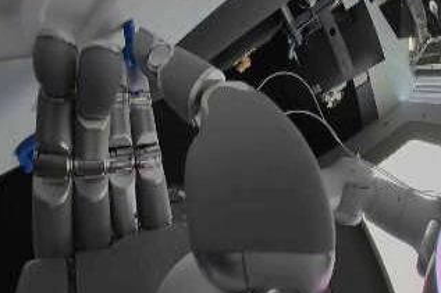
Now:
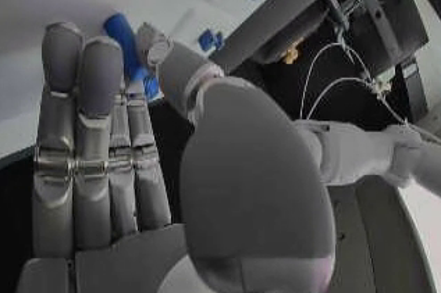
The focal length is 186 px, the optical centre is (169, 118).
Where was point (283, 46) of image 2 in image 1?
[235, 55]
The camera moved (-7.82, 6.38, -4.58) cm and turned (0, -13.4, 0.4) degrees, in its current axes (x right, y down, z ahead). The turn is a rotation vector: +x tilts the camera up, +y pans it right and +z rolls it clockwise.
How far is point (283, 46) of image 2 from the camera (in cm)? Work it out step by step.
In image 1: (235, 55)
Lens distortion: too large to triangulate
Estimated depth ≈ 119.7 cm
